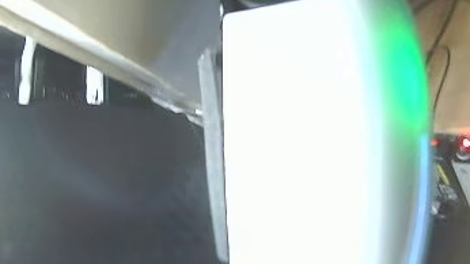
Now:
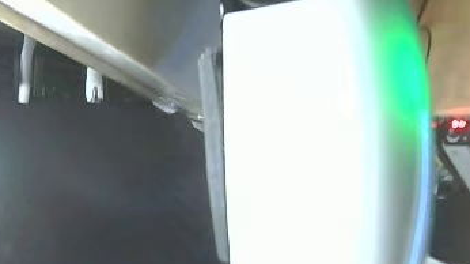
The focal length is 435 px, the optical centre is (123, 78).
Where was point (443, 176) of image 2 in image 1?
[447, 194]
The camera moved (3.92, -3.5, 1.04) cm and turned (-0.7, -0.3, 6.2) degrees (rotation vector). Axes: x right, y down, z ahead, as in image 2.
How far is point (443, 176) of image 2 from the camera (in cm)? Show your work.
Match in image 1: (447, 194)
Lens distortion: too large to triangulate
Estimated depth ~ 72.0 cm
